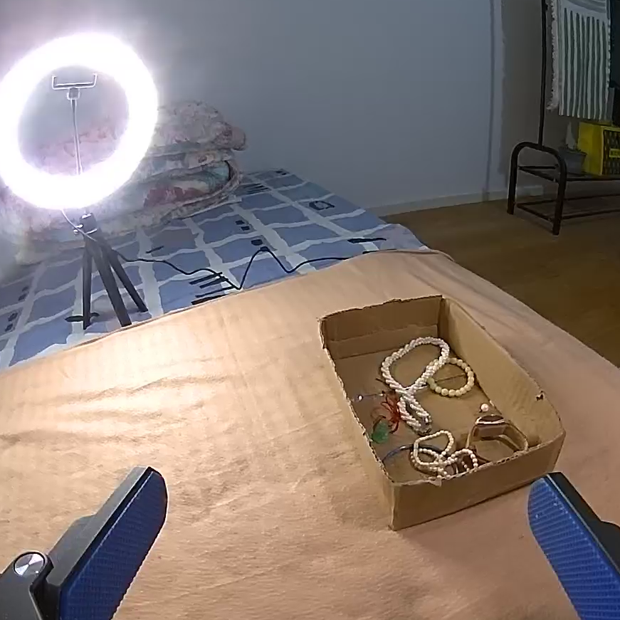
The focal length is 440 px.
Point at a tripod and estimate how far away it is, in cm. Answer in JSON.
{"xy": [98, 253], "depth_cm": 59.6}
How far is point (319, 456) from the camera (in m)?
0.42
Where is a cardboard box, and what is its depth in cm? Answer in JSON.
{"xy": [355, 337], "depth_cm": 53.4}
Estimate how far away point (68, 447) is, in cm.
42.7
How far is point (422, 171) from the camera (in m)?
2.00
